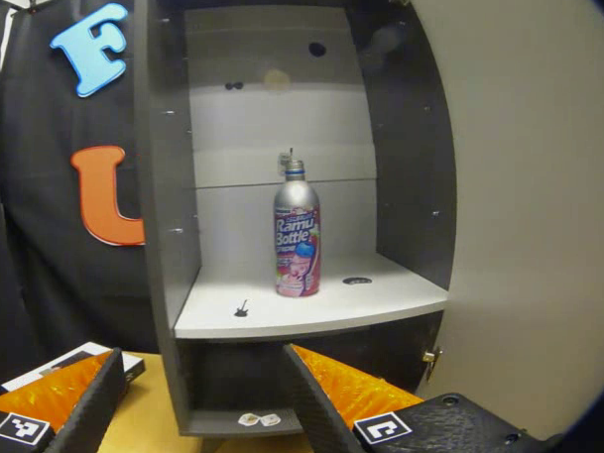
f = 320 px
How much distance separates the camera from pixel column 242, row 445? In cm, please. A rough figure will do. I'd say 44 cm.
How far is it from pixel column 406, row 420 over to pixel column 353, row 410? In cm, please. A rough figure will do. Around 2 cm, point to point.
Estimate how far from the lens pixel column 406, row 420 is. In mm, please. About 79 mm.
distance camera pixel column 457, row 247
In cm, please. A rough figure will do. Estimated at 36 cm.
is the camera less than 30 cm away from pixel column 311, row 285 No.
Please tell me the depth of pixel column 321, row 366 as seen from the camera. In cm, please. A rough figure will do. Approximately 13 cm.
